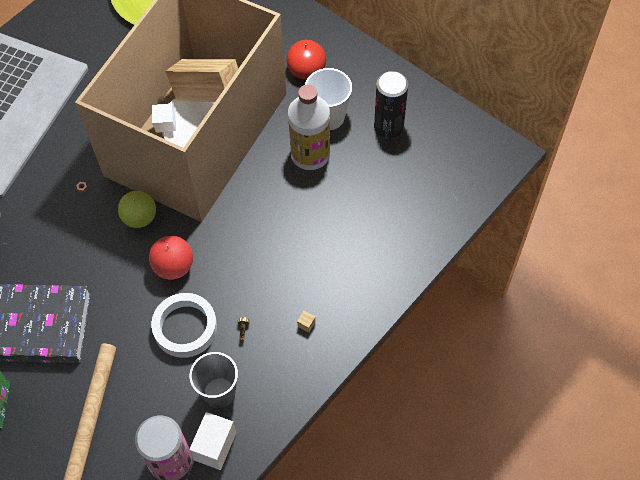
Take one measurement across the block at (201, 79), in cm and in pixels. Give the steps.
Physical size ≈ 7.2 cm
Edges: (201, 59), (201, 101)
Size in pixels = 101 − 59 = 42 px
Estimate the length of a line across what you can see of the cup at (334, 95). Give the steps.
Physical size ≈ 8.9 cm
Edges: (320, 69), (345, 114)
Size in pixels = √((345 − 320)² + (114 − 69)²) = 51 px
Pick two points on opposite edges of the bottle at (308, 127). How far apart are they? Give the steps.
Physical size ≈ 6.6 cm
Edges: (289, 127), (329, 127)
Size in pixels = 329 − 289 = 40 px
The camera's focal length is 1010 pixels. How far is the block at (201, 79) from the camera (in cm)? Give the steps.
Depth = focal length × physical size / size in pixels = 1010 × 7.2 / 42 = 173.1 cm
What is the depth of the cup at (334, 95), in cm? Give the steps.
Depth = focal length × physical size / size in pixels = 1010 × 8.9 / 51 = 176.3 cm
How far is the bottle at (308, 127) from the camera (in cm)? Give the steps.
Depth = focal length × physical size / size in pixels = 1010 × 6.6 / 40 = 166.7 cm
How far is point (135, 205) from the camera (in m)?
1.67
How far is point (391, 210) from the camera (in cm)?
172.2
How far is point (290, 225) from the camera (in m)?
1.71
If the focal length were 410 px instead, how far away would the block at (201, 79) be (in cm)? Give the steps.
Depth = focal length × physical size / size in pixels = 410 × 7.2 / 42 = 70.3 cm
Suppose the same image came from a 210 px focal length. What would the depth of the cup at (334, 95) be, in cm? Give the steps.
Depth = focal length × physical size / size in pixels = 210 × 8.9 / 51 = 36.6 cm
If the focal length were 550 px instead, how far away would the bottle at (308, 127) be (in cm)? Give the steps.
Depth = focal length × physical size / size in pixels = 550 × 6.6 / 40 = 90.8 cm
